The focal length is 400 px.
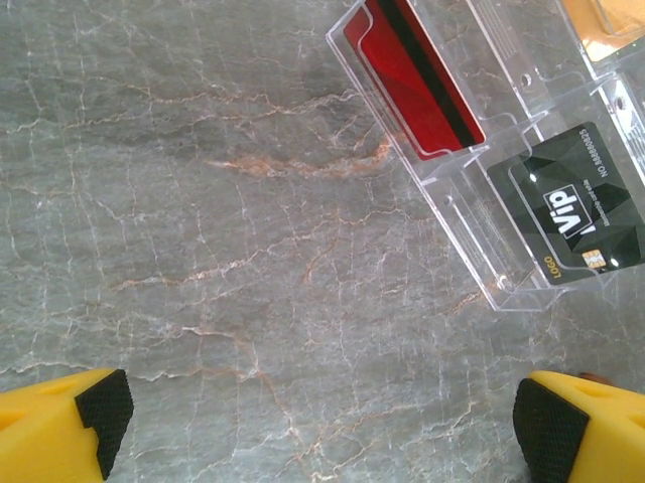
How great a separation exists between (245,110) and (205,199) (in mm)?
50

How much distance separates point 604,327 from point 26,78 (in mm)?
385

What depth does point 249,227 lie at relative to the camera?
195mm

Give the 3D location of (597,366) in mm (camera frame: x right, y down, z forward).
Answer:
(207, 92, 291)

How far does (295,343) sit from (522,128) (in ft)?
0.546

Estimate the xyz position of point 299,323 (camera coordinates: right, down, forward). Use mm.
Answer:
(-9, 42, 203)

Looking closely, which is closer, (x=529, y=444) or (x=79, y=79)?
(x=529, y=444)

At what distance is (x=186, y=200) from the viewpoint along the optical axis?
0.184 metres

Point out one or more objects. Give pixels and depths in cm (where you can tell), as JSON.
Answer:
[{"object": "clear tray", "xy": [484, 274]}, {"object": "red card", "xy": [413, 81], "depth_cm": 19.7}]

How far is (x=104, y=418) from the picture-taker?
0.276 feet

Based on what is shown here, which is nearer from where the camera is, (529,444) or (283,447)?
(529,444)

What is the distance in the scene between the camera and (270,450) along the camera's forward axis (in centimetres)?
19.5

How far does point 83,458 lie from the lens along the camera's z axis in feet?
0.254

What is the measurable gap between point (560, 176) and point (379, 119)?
0.101 metres

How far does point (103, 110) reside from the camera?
0.565ft

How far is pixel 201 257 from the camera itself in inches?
7.31

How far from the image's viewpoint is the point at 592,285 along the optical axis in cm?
29.2

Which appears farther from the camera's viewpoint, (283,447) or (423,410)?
(423,410)
